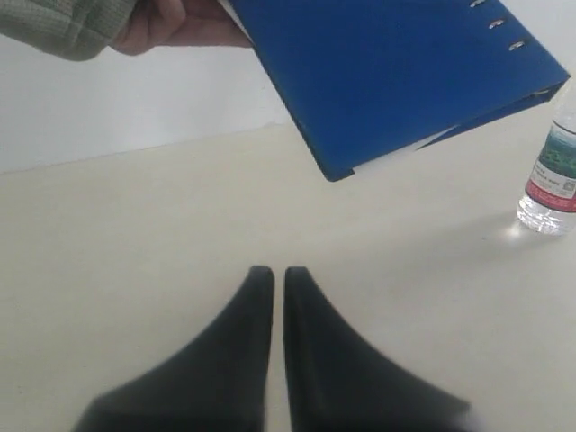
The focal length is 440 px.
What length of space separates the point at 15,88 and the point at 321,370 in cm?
57.2

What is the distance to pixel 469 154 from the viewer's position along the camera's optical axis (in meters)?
0.68

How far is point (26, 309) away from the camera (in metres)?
0.40

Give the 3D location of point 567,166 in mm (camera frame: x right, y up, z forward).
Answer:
(292, 30, 465)

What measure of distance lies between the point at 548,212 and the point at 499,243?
6.7 centimetres

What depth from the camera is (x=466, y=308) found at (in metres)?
0.41

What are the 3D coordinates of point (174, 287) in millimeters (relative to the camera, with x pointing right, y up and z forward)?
(-108, -88, 428)

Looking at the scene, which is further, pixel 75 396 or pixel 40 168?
pixel 40 168

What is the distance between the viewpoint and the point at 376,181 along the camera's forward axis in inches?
23.77

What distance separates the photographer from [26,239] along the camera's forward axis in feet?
1.57

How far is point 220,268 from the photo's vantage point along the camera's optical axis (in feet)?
1.48

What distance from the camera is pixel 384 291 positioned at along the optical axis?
430 millimetres

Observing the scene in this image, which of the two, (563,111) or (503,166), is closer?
(563,111)

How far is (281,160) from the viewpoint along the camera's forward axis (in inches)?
25.43

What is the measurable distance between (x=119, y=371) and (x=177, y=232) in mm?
177

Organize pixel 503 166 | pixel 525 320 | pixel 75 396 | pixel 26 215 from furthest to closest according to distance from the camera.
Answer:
pixel 503 166 → pixel 26 215 → pixel 525 320 → pixel 75 396

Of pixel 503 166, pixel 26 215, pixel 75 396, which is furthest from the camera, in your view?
pixel 503 166

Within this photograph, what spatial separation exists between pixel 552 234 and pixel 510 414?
0.26 m

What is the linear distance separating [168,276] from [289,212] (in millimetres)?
166

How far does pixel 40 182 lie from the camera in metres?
0.57

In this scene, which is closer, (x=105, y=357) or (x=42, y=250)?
(x=105, y=357)

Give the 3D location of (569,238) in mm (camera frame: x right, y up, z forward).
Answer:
(322, -49, 510)
